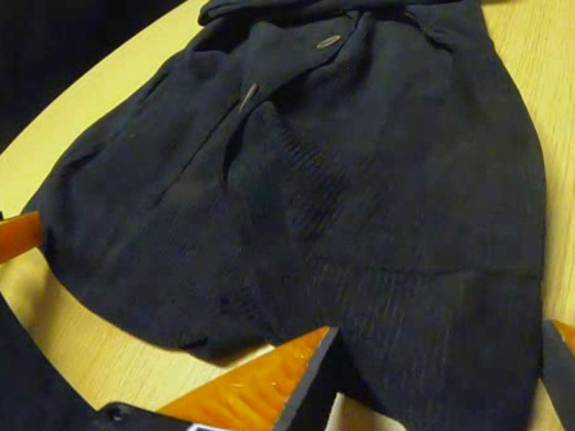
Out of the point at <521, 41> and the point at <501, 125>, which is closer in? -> the point at <501, 125>
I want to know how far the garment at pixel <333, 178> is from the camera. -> about 217 mm
